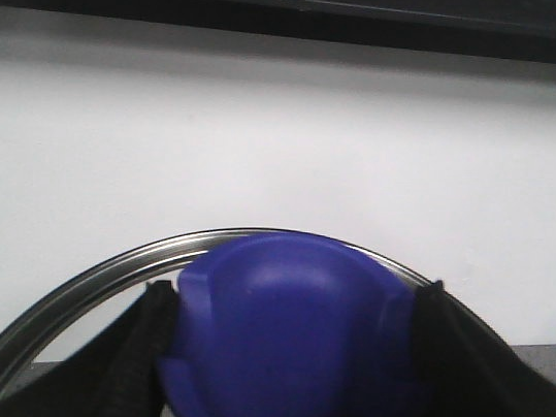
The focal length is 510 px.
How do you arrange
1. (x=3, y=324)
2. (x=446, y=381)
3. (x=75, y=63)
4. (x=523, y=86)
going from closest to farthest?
(x=446, y=381)
(x=75, y=63)
(x=523, y=86)
(x=3, y=324)

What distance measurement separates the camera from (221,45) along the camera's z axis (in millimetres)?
347

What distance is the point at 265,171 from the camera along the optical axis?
1.306 ft

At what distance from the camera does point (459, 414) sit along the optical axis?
8.9 cm

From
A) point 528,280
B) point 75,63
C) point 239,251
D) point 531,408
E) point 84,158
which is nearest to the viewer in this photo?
point 531,408

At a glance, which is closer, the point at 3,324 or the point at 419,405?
the point at 419,405

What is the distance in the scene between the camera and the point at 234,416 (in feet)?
0.333

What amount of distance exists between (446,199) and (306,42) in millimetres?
185

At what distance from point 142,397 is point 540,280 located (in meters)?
0.490

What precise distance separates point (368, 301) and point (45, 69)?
0.300 meters

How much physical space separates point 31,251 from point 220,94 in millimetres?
189

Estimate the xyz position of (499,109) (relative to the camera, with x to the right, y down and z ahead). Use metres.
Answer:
(0.180, -0.080, 0.403)

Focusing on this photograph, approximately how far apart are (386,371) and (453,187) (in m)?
0.352

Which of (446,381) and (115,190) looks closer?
(446,381)

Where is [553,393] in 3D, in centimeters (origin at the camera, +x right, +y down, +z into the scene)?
(3.9, 2.6, 7.4)

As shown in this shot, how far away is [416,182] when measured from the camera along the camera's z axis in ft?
1.388

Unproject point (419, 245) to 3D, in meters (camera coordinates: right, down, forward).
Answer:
(0.127, 0.033, 0.455)

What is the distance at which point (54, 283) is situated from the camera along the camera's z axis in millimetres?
418

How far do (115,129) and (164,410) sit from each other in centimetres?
28.8

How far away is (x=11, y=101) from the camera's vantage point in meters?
0.344

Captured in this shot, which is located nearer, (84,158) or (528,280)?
(84,158)

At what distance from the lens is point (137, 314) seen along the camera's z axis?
0.096 metres

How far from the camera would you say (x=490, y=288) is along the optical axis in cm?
49.1
